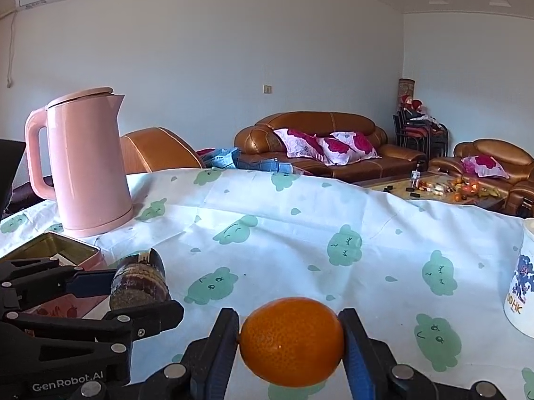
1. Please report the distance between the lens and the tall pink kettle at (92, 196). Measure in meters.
Looks like 0.375 m.
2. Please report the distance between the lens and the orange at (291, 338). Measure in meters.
Looks like 0.096 m.
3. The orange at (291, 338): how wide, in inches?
Close to 1.5 in.
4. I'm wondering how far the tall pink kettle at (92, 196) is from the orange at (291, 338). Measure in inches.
Roughly 16.7 in in a straight line.
